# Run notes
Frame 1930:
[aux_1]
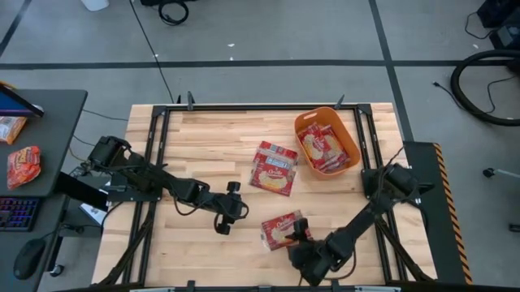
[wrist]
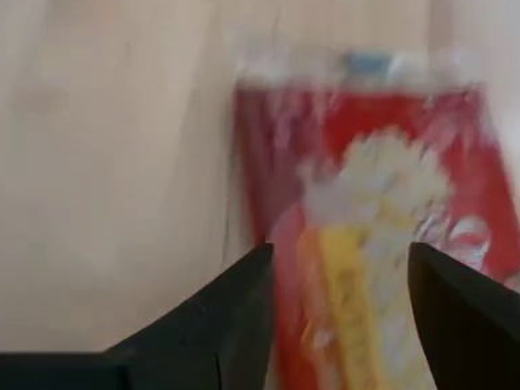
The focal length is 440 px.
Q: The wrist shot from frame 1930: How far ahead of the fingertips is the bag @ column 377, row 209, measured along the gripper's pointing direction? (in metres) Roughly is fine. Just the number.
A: 0.03
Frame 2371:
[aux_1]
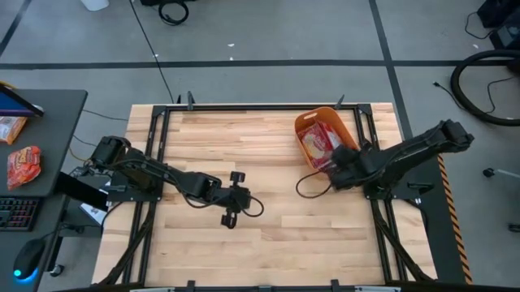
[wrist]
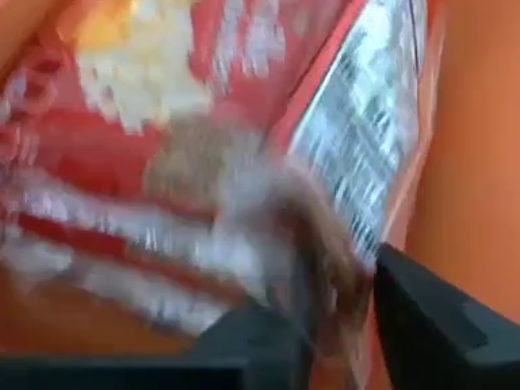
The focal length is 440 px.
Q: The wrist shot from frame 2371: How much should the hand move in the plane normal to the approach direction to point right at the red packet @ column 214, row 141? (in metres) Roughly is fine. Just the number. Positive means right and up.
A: -0.04, +0.02
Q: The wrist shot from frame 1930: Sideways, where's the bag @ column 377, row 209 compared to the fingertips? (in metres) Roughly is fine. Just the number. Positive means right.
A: +0.01
